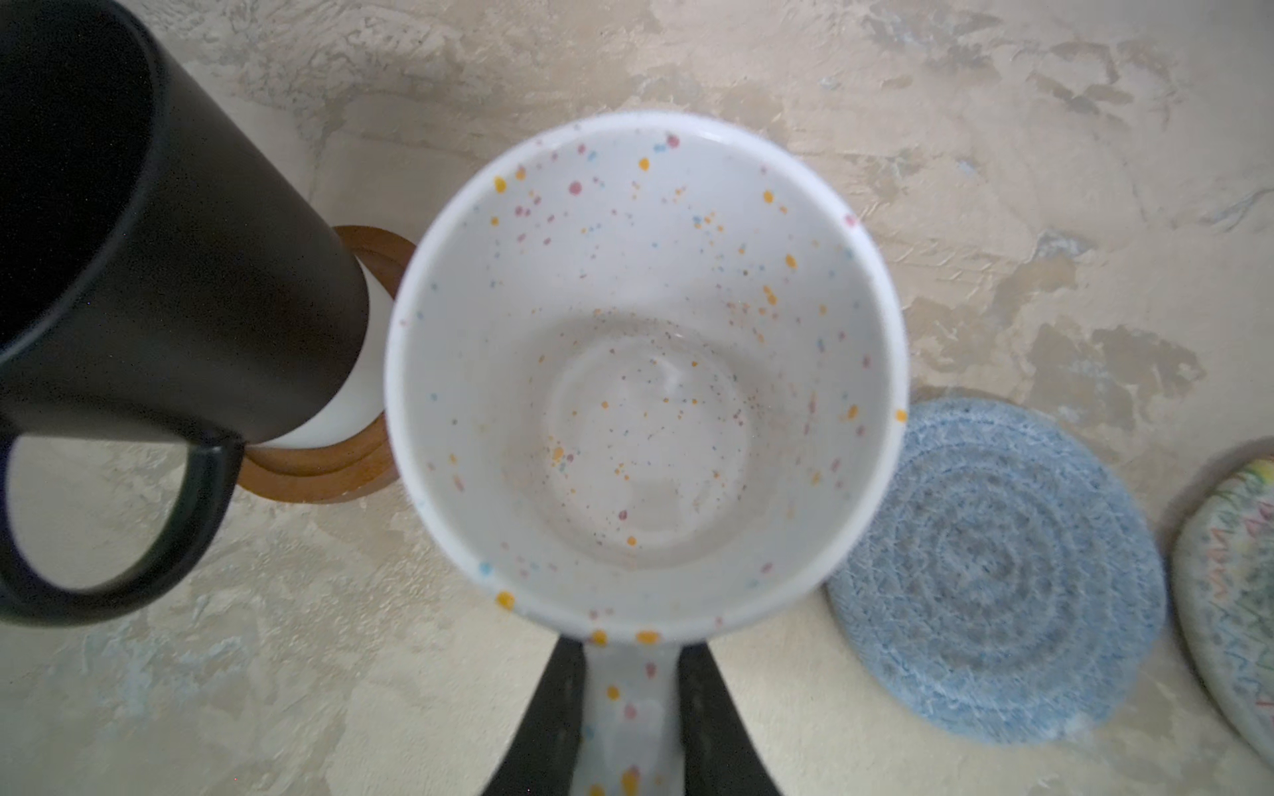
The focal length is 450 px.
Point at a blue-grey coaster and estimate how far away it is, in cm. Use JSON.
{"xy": [997, 587], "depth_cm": 15.0}
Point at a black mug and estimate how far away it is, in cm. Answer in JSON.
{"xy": [183, 288], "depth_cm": 8.9}
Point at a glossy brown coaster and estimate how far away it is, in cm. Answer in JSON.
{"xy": [334, 473], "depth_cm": 17.0}
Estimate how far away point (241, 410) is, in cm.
11.7
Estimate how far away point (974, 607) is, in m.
0.149
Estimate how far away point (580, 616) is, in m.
0.067
